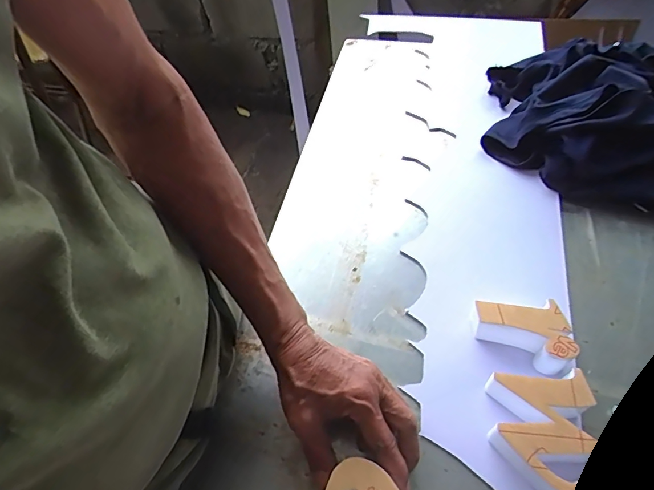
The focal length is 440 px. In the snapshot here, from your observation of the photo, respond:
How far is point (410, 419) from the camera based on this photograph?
377 mm

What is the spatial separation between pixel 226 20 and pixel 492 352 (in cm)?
149.2

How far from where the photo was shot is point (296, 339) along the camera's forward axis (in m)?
0.393

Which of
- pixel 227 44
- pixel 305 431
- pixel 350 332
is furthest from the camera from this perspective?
pixel 227 44

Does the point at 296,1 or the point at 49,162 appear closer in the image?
the point at 49,162

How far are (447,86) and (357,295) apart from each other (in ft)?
1.287

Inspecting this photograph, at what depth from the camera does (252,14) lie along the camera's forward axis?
4.812ft

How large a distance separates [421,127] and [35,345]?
561mm

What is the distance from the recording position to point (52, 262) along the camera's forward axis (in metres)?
0.222

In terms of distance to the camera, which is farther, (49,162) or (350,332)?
(350,332)

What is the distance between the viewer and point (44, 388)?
0.731 feet

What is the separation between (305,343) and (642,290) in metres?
0.384

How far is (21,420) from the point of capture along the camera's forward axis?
0.215 metres

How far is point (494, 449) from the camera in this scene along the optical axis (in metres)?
0.395

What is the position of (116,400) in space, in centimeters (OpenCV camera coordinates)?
(-11.2, 8.3, 24.5)

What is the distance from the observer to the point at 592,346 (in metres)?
0.448

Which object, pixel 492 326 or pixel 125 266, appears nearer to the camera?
pixel 125 266

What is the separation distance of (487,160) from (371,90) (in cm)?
24.0

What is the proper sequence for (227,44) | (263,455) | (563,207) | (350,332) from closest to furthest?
(263,455) < (350,332) < (563,207) < (227,44)

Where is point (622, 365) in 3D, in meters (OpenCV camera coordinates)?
(0.303, 0.124, 0.437)

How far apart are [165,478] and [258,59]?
61.29 inches

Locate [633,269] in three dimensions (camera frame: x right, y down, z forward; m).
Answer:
(0.353, 0.028, 0.490)

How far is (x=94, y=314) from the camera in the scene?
24.4cm
